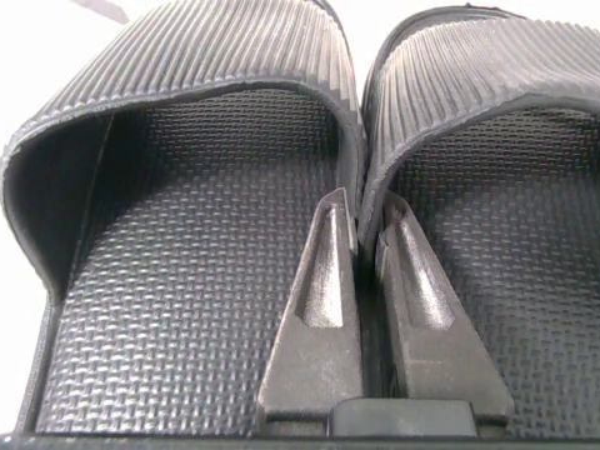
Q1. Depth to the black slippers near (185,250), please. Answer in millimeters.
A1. The black slippers near (185,250) sits about 132mm away.

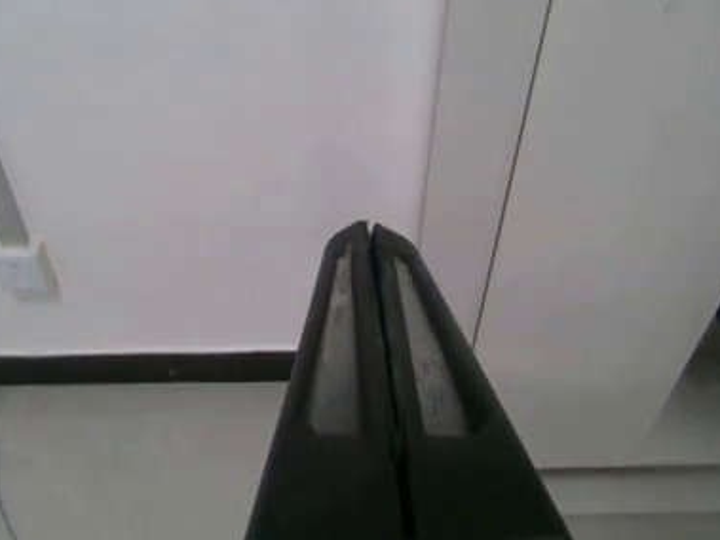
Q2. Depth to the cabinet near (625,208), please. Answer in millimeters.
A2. The cabinet near (625,208) sits about 503mm away.

